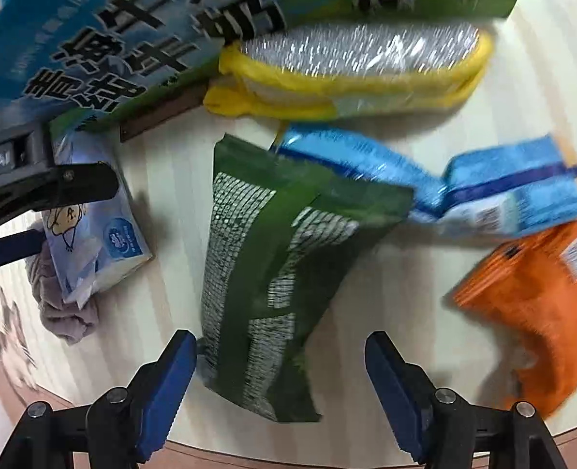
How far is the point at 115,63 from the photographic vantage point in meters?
0.101

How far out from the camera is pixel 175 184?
0.529ft

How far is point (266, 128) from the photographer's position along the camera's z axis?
0.143 metres

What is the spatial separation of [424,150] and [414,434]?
11.3 cm

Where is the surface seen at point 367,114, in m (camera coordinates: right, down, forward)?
(0.037, -0.056, 0.128)

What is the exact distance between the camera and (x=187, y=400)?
0.565 feet

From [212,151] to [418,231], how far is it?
11.1 centimetres

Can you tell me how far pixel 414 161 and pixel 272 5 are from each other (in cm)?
9.0

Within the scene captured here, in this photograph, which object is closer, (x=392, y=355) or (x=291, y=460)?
(x=392, y=355)

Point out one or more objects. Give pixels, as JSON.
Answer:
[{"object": "green packet", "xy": [267, 267]}, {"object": "blue packet", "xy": [475, 190]}, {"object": "yellow-edged silver pack", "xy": [355, 69]}, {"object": "orange packet", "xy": [543, 310]}]

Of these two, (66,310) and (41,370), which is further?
(41,370)

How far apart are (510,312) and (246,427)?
0.165m

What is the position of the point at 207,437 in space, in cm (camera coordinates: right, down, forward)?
(-5.8, 14.3, 17.1)

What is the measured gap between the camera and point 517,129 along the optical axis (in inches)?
4.15

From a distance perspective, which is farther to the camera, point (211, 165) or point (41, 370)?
point (41, 370)

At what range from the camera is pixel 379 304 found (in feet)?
0.433

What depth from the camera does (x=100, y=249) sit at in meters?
0.139

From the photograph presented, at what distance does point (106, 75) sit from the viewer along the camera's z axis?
0.107 metres
